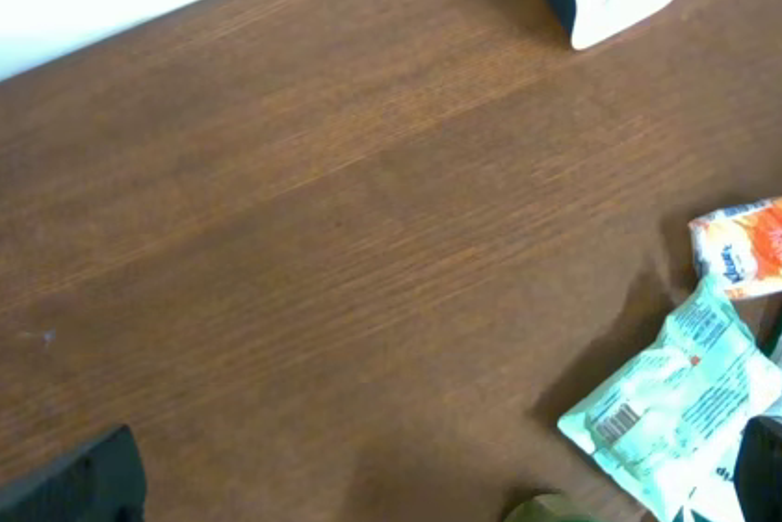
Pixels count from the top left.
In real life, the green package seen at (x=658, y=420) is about 113mm long.
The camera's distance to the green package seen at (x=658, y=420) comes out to 340mm.
